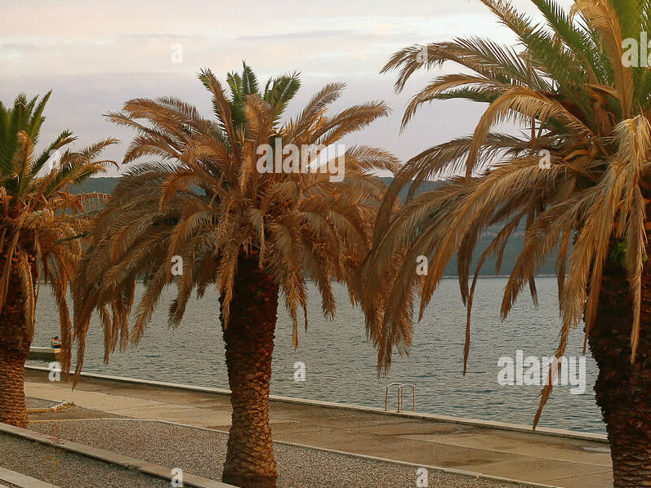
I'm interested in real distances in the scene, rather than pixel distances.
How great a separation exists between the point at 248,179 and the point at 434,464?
739 centimetres

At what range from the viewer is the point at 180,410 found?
27102mm

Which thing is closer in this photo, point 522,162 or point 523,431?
point 522,162

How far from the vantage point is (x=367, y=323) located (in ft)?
47.8

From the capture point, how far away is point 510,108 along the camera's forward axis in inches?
407

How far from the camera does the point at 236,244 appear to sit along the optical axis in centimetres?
1442

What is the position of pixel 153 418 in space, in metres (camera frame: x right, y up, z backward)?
(-4.76, -4.83, -25.00)

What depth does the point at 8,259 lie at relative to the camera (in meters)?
19.4

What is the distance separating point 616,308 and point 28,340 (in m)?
14.1

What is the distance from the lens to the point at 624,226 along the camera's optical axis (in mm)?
10211

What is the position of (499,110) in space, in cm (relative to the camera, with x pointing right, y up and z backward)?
(189, 145, -973)

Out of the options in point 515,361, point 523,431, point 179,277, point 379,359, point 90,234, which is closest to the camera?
point 379,359

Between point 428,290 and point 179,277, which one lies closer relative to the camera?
point 428,290

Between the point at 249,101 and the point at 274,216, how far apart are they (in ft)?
6.60

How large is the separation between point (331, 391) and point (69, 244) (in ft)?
93.2

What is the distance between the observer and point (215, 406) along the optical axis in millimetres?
28070

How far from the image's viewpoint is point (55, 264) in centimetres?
2118

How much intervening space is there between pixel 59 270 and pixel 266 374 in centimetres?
768

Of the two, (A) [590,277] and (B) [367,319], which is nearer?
(A) [590,277]

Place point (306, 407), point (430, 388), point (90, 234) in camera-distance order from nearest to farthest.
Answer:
point (90, 234) → point (306, 407) → point (430, 388)

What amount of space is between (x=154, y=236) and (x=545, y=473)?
8645mm

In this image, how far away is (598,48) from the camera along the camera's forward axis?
1120cm

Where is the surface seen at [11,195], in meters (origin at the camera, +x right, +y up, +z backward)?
(-7.23, 1.12, -20.42)
